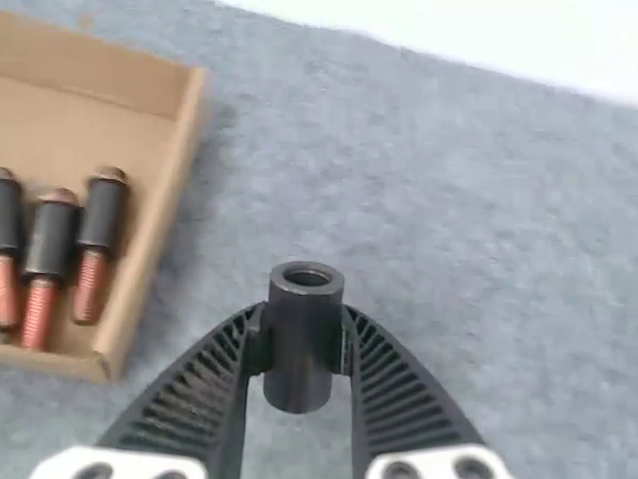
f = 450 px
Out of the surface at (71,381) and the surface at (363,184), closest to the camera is the surface at (71,381).
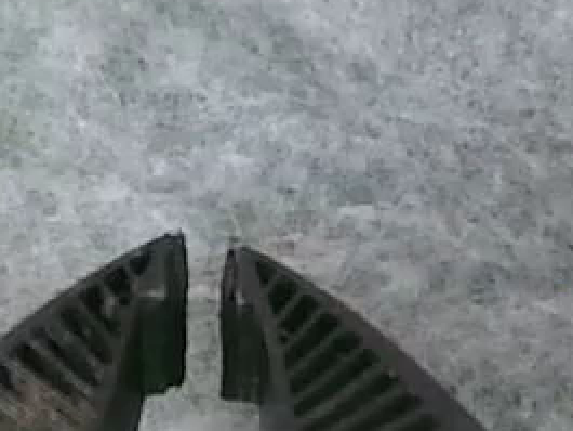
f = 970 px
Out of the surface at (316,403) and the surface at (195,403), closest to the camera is the surface at (316,403).
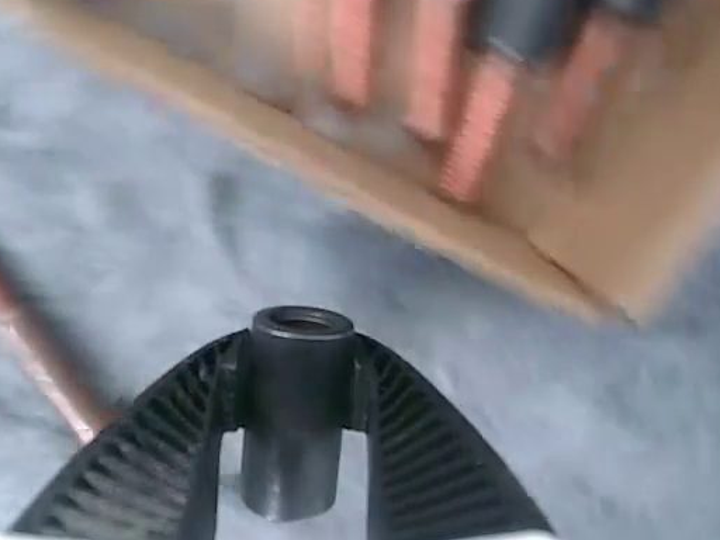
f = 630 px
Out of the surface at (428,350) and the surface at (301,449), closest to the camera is the surface at (301,449).
